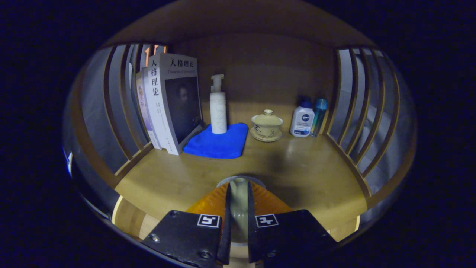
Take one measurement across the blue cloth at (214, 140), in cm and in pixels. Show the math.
Real size: about 13.3 cm
Edge pixels: (189, 140), (245, 140)
Apparent size = 245 - 189 = 56 px
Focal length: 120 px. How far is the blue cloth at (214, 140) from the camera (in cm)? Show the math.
Distance = focal length * real size / apparent size = 120 * 13.3 / 56 = 28.5 cm
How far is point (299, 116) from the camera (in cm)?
29.7
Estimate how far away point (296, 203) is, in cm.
14.3
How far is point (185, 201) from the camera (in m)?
0.146
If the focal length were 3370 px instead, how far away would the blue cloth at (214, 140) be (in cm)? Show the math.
Distance = focal length * real size / apparent size = 3370 * 13.3 / 56 = 800.4 cm
